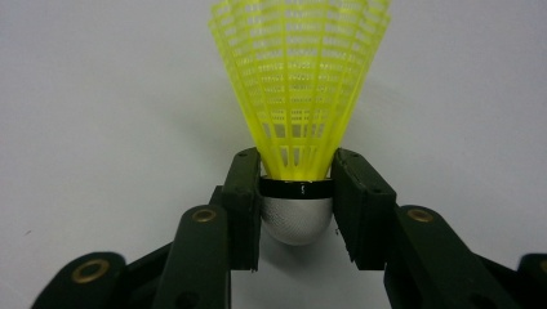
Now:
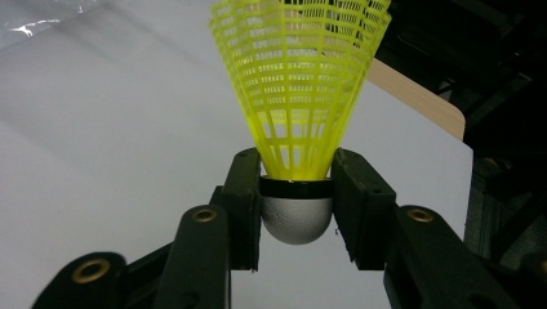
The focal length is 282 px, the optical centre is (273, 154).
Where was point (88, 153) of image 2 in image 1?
[22, 15]
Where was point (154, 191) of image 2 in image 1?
[140, 76]
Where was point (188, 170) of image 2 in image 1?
[202, 42]
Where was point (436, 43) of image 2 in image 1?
out of view
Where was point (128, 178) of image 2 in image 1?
[94, 55]
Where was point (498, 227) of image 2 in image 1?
out of view
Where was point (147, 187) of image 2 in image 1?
[128, 69]
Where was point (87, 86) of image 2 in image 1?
out of view
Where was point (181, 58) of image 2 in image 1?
out of view
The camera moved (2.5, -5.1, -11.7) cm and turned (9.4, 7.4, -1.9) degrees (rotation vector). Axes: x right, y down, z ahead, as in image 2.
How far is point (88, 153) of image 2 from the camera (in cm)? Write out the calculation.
In image 1: (22, 15)
Lens distortion: small
Corrected for the turn = (22, 15) rotated by (-9.4, -7.4, 1.9) degrees = (-25, 46)
Parallax in x = -25 − 88 = -113 px
Pixels from centre = -25 − 273 = -298 px
Depth = (focal length × move right − pixels from centre × move ahead) ÷ parallax = (282 × 2.5 − (-298) × (-11.7)) ÷ (-113) = (705 − 3486.6) ÷ (-113) = -2781.6 ÷ (-113) = 24.6 cm
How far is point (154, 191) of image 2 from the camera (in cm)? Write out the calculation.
In image 1: (140, 76)
Lens distortion: small
Corrected for the turn = (140, 76) rotated by (-9.4, -7.4, 1.9) degrees = (100, 115)
Parallax in y = 115 − 191 = -76 px
Pixels from centre = 115 − 154 = -39 px
Depth = (focal length × move down − pixels from centre × move ahead) ÷ parallax = (282 × (-5.1) − (-39) × (-11.7)) ÷ (-76) = (-1438.2 − 456.3) ÷ (-76) = -1894.5 ÷ (-76) = 24.9 cm
